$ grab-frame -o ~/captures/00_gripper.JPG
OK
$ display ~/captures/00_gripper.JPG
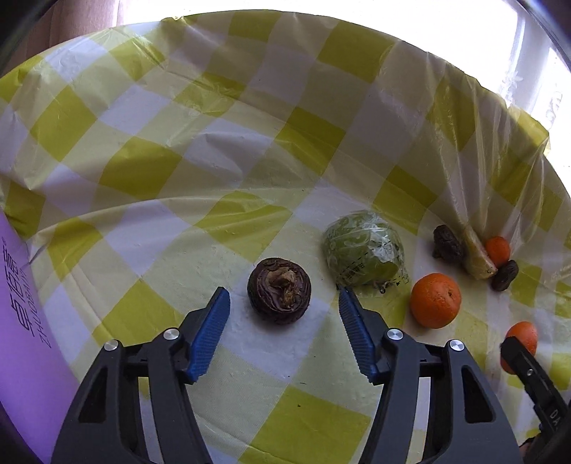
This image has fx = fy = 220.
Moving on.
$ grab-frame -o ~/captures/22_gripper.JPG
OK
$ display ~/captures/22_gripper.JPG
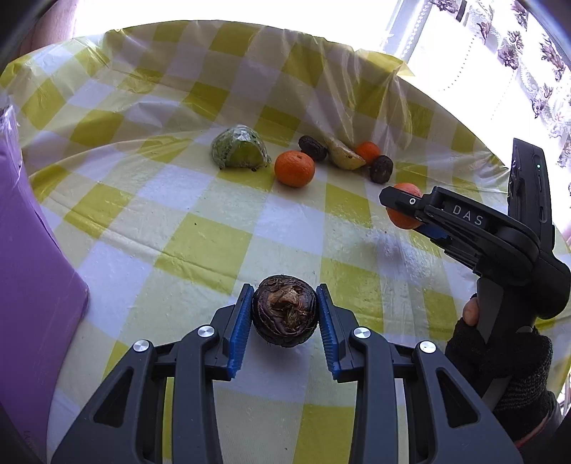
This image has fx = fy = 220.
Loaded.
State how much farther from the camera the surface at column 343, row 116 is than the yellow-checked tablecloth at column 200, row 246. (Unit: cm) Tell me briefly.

13.6 cm, approximately.

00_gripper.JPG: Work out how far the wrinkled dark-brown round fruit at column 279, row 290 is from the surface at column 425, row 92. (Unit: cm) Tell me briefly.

Looks like 20.7 cm.

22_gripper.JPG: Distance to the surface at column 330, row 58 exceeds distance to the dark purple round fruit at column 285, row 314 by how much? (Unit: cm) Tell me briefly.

Roughly 13.1 cm farther from the camera.

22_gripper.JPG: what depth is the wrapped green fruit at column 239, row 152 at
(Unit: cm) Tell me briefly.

20.8 cm, roughly.

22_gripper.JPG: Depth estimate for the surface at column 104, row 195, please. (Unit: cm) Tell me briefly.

Close to 14.8 cm.

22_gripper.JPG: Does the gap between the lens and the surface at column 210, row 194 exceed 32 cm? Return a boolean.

false

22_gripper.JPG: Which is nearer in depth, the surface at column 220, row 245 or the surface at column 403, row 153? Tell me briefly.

The surface at column 220, row 245 is nearer the lens.

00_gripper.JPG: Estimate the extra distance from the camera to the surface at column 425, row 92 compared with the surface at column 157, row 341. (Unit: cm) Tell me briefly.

About 7.2 cm further away.

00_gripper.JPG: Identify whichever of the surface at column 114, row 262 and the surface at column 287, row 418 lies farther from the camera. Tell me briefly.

the surface at column 114, row 262

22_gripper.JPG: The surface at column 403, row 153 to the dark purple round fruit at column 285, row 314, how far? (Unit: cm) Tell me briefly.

They're about 33.2 cm apart.

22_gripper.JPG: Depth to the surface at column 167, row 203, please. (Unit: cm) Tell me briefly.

That's 16.4 cm.

